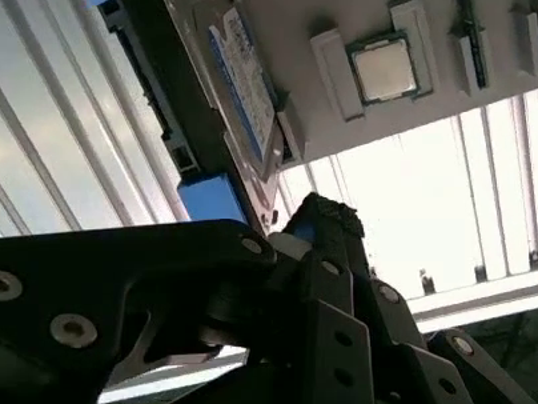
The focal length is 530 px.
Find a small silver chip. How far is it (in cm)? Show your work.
Pixel: (381, 62)
Edge pixels: (377, 41), (391, 99)
Apparent size = √((391 - 377)² + (99 - 41)²) = 60 px
Physical size ≈ 3.4 cm
Depth = focal length · physical size / apparent size = 530 · 3.4 / 60 = 30.0 cm
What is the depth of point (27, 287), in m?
0.076
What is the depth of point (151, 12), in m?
0.171
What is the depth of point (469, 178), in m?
0.363
